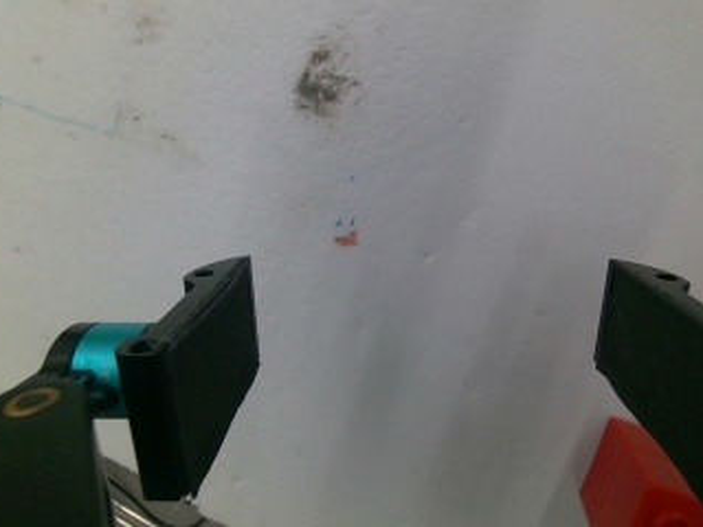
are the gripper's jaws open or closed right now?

open

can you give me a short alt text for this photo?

open black gripper over a marked white surface

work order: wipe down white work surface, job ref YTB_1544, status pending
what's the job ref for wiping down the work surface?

YTB_1544

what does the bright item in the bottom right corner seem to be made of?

plastic, by the look of it

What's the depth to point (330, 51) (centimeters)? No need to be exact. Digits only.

16

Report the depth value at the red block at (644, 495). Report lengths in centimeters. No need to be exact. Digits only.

12

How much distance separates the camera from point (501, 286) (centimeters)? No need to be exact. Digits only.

15

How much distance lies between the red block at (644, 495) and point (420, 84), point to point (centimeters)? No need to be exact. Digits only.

13

